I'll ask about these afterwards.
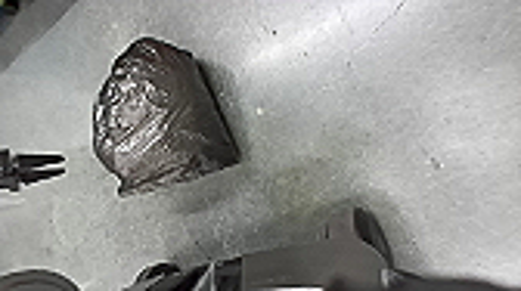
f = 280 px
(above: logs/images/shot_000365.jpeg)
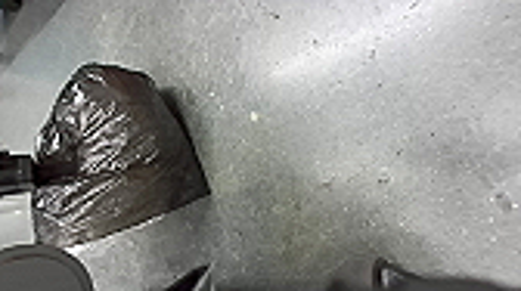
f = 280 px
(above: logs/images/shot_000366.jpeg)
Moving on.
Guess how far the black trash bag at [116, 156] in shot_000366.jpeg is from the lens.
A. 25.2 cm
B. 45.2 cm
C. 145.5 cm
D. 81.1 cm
B.
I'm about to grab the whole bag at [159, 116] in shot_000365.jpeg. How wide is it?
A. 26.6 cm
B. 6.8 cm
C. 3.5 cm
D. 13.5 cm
A.
